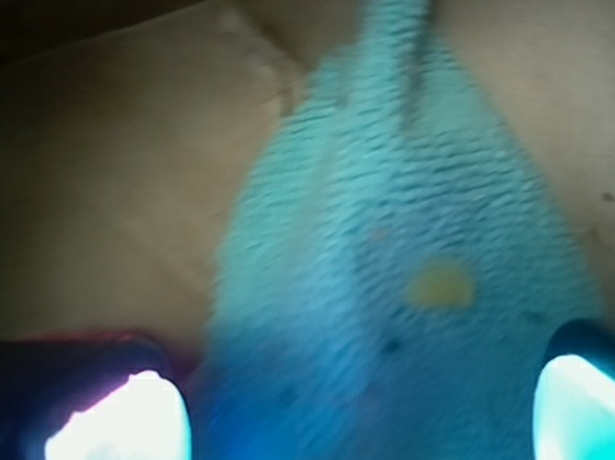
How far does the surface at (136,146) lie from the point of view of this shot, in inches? 4.7 inches
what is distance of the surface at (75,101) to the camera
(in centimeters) 12.5 centimeters
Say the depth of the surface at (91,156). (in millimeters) 123 millimeters
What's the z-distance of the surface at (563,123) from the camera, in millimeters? 93 millimeters
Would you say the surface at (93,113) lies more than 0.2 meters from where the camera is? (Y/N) N
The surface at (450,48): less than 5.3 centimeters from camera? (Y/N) N
